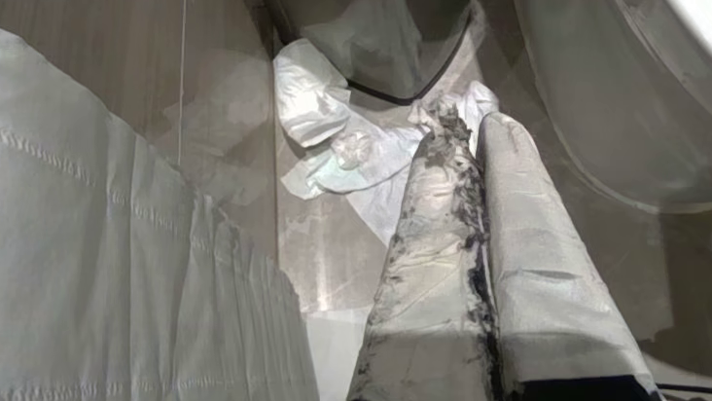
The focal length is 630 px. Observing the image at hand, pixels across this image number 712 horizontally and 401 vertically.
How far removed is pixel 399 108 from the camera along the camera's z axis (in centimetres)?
79.4

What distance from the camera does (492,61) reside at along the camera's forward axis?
2.608ft

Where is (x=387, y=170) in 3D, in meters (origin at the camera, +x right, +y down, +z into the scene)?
(0.041, -0.037, 0.764)

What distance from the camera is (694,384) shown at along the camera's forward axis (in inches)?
25.75

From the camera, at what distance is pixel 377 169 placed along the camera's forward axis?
30.15 inches

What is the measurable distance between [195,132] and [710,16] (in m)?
0.408

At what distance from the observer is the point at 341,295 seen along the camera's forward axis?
743mm

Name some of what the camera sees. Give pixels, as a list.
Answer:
- bowl (665, 87)

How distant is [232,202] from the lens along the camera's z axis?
58.7cm

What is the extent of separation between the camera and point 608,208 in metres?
0.723

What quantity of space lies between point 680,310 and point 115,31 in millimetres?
624

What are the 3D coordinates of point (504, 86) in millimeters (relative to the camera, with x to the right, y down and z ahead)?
(189, -145, 780)

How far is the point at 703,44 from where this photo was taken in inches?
7.93
